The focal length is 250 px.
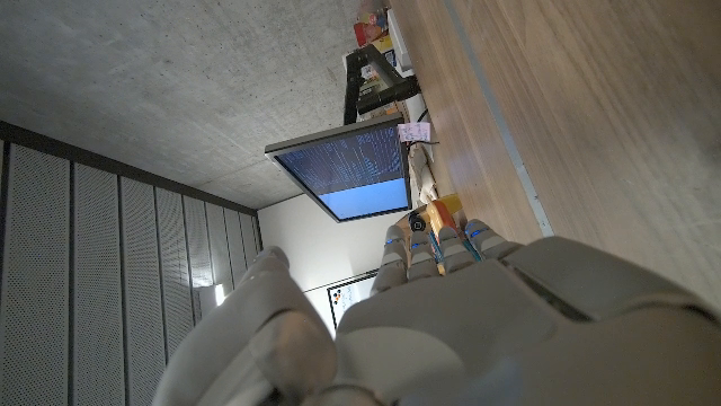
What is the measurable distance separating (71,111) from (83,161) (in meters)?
0.317

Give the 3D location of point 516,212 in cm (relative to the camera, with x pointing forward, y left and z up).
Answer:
(29.2, -18.1, 0.3)

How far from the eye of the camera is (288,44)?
3.486 ft

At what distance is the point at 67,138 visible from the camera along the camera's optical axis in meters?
1.197

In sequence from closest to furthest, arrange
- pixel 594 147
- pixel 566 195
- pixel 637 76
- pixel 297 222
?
pixel 637 76 < pixel 594 147 < pixel 566 195 < pixel 297 222

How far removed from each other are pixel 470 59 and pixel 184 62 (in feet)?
3.846

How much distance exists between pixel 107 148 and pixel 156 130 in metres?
0.286

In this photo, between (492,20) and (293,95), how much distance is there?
1.274 meters

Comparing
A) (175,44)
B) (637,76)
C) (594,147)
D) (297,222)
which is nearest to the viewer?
(637,76)

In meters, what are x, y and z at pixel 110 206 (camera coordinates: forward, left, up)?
(1.340, 1.346, 0.043)

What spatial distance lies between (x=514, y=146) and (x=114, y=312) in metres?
1.751

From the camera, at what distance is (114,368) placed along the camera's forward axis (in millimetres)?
1165

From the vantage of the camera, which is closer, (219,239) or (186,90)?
(186,90)

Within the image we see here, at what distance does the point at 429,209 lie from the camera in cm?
61.8

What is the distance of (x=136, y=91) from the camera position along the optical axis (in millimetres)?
1069

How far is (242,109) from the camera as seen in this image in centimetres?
132.1

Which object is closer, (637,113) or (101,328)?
(637,113)

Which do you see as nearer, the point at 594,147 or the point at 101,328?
the point at 594,147

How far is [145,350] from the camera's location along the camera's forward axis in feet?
4.280

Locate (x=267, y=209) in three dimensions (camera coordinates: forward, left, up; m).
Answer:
(2.613, 0.986, 0.061)

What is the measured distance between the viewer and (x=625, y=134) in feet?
0.453

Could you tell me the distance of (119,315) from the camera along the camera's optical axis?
48.91 inches

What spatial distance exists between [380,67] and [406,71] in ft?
0.247
